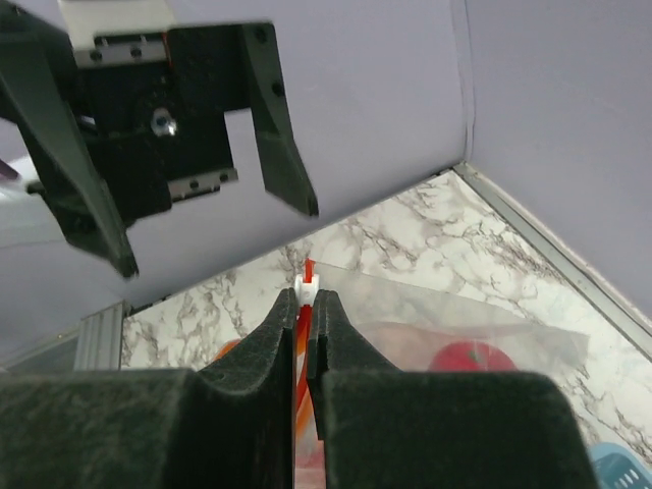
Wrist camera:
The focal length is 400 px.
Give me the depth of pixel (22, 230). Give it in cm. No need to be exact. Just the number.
31
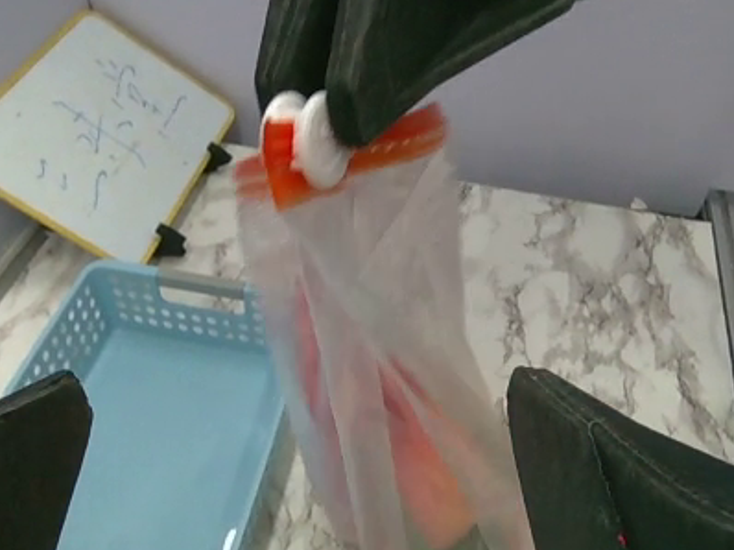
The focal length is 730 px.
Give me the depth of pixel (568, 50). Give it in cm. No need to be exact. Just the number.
77
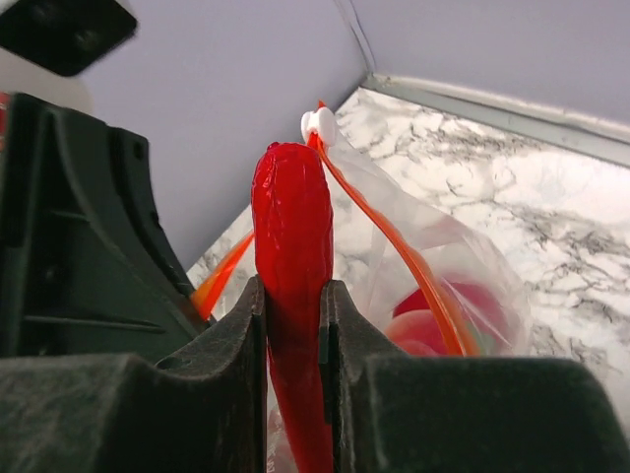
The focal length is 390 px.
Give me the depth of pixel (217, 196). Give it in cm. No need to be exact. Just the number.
60
